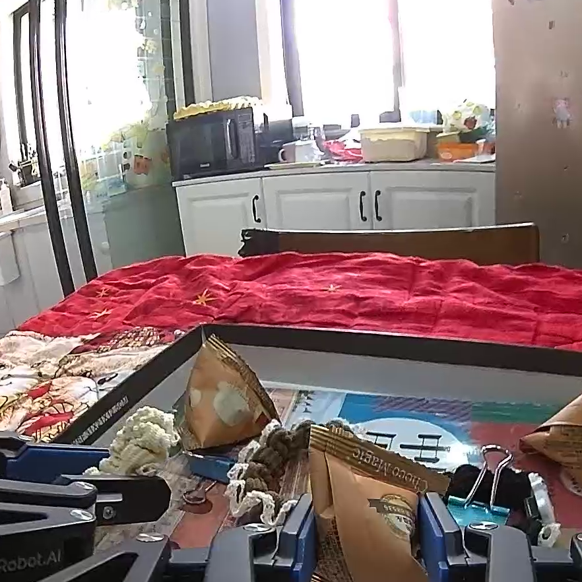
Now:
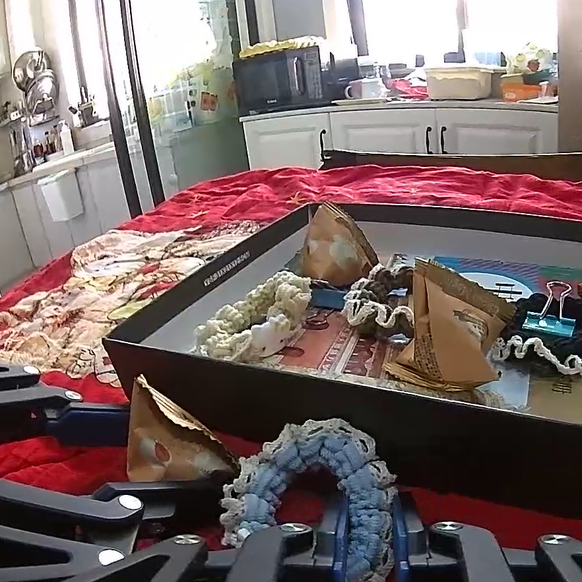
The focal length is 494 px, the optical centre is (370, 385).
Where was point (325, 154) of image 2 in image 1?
[249, 231]
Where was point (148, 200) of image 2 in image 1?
[79, 272]
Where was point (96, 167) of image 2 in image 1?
[31, 230]
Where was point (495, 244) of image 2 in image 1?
[419, 377]
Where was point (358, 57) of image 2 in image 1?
[293, 117]
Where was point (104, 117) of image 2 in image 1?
[40, 179]
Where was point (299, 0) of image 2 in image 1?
[236, 58]
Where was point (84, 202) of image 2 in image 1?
[20, 267]
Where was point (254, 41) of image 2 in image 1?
[189, 102]
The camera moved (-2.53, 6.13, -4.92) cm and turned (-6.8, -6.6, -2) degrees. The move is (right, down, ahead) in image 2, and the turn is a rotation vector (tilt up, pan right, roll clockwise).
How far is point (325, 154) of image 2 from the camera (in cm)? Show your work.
Same point in image 1: (249, 231)
Lens distortion: too large to triangulate
Depth by eye ≈ 77.1 cm
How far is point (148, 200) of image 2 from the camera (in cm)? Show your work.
Same point in image 1: (79, 272)
Lens distortion: too large to triangulate
Depth by eye ≈ 176.9 cm
